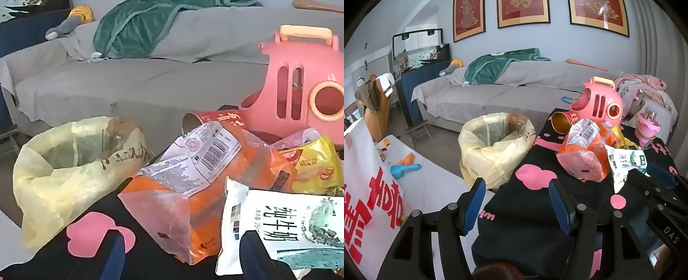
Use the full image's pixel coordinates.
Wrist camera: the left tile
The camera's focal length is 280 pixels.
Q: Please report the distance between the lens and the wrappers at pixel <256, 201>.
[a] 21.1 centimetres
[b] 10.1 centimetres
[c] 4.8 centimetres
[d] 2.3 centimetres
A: [a]
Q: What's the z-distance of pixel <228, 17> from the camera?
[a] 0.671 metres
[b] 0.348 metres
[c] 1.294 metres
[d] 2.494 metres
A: [c]
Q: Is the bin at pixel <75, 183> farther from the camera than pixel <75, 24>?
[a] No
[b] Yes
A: [a]
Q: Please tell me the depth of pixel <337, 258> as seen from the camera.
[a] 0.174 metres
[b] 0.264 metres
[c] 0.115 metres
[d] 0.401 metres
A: [a]
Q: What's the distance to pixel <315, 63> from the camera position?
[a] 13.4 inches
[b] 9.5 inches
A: [a]
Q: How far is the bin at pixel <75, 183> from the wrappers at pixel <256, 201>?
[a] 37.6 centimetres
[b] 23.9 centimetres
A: [b]
